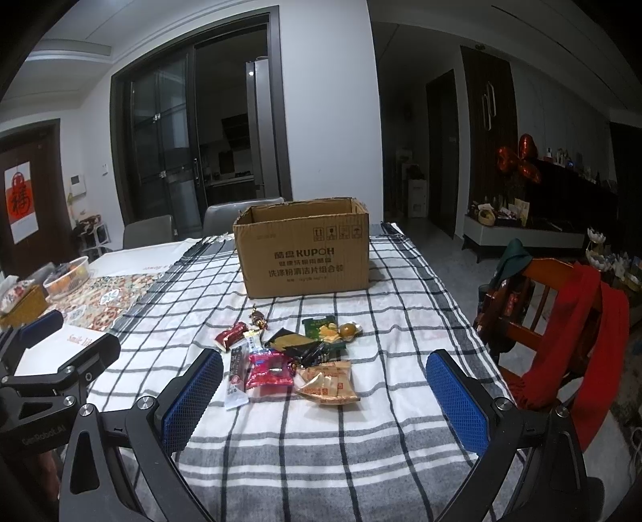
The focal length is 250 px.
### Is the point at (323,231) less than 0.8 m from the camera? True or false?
true

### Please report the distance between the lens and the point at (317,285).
0.46 m

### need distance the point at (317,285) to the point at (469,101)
2.62 m

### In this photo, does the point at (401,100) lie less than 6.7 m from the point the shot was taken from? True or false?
true

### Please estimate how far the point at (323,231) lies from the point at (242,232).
0.14 m

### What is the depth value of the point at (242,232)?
0.40 m

